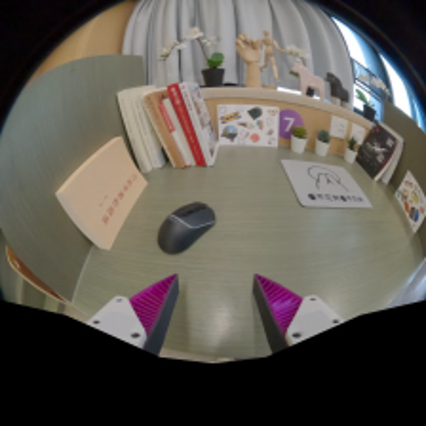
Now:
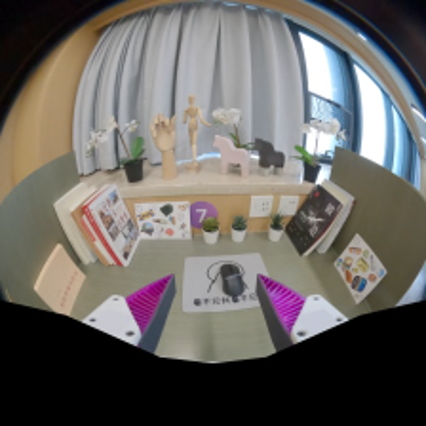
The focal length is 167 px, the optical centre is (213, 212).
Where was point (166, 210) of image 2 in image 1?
[254, 113]
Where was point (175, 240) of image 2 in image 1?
[260, 147]
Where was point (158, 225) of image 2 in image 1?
[243, 129]
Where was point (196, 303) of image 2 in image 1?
[311, 197]
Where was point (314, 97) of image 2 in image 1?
[356, 64]
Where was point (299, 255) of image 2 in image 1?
[371, 179]
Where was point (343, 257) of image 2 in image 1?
[401, 189]
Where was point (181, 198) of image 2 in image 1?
[271, 103]
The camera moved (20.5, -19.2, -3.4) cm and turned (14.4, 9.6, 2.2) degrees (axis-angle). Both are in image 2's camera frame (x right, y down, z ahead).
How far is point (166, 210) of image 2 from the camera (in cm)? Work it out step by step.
Match in image 1: (254, 113)
Lens distortion: too large to triangulate
Depth by eye ~ 57.8 cm
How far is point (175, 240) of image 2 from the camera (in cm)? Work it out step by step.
Match in image 1: (260, 147)
Lens distortion: too large to triangulate
Depth by eye ~ 61.3 cm
